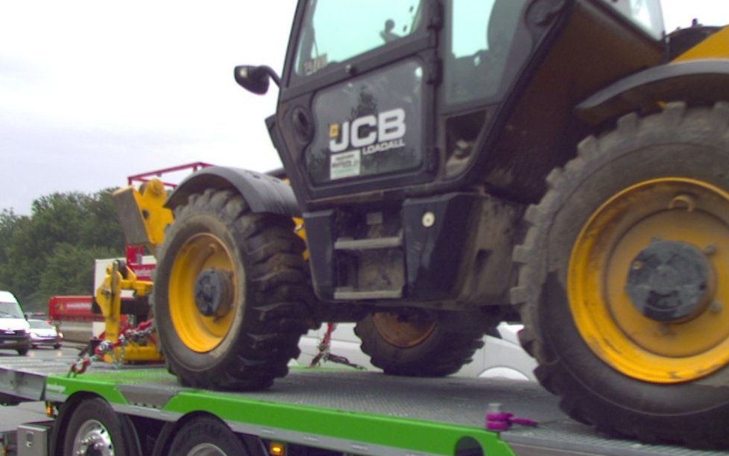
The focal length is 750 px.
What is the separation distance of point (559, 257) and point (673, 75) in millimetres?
772

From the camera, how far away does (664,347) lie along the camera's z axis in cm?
264

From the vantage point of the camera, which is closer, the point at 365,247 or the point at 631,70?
the point at 631,70

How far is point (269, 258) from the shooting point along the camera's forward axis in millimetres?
4352

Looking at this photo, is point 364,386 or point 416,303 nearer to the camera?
point 416,303

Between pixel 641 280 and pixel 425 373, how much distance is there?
10.9 feet

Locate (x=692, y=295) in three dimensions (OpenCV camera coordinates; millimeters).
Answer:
(1175, 237, 2672)

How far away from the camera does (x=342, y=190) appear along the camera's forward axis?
360 cm

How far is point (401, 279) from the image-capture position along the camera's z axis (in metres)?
3.43

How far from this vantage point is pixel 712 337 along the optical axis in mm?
2440

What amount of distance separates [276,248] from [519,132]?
134cm

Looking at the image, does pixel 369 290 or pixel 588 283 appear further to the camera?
pixel 369 290

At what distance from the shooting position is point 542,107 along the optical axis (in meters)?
3.68

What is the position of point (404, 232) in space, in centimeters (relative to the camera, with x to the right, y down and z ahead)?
(18, 2, 334)

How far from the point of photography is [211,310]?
14.9ft

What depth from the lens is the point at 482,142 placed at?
11.3ft

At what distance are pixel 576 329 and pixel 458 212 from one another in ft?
2.68

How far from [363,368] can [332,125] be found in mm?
2816

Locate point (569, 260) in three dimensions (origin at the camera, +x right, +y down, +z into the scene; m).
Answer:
(0.82, 0.13, 2.99)

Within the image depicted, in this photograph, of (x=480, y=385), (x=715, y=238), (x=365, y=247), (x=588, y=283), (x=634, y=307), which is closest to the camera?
(x=715, y=238)

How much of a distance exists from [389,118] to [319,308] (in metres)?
1.96

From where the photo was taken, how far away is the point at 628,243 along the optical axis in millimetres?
2738

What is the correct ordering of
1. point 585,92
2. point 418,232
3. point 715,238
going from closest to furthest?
point 715,238, point 585,92, point 418,232
